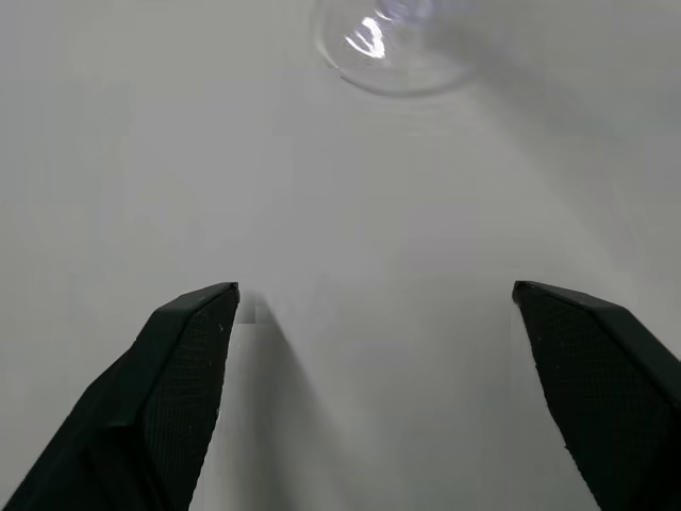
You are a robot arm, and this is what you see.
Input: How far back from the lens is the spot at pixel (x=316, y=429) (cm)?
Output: 10.1cm.
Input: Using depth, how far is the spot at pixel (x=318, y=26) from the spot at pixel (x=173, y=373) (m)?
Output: 0.144m.
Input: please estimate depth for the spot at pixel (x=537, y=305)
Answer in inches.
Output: 3.5in.
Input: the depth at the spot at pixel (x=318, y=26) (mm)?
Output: 160mm.
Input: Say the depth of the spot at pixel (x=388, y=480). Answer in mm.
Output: 94mm.
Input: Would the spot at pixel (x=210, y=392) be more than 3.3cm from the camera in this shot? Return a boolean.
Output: True
